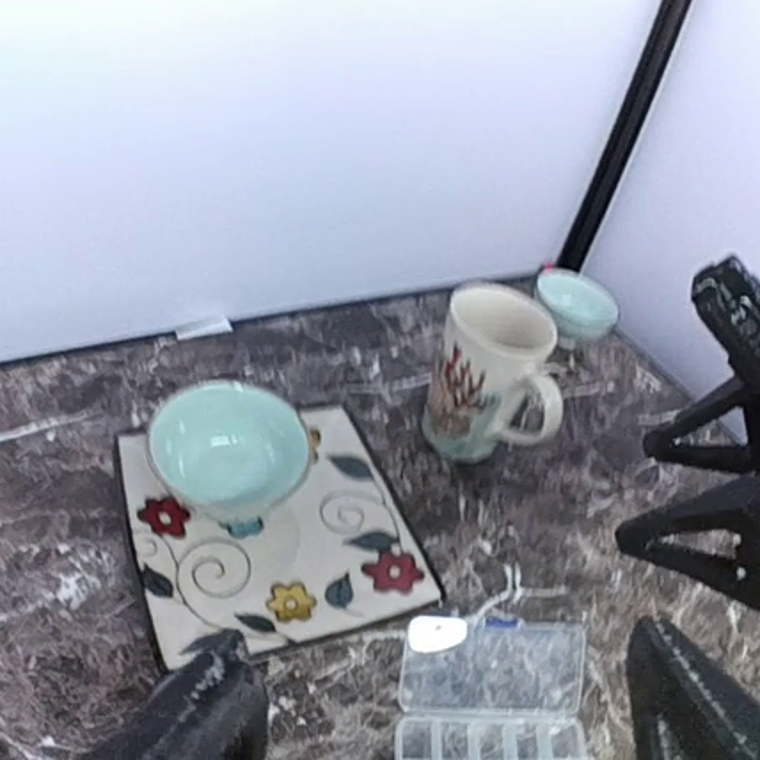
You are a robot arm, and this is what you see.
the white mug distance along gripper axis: 35.9cm
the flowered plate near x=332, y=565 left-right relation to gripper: left
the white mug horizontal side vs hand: right
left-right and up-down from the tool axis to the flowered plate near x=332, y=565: 7.8cm to the left; 23.6cm down
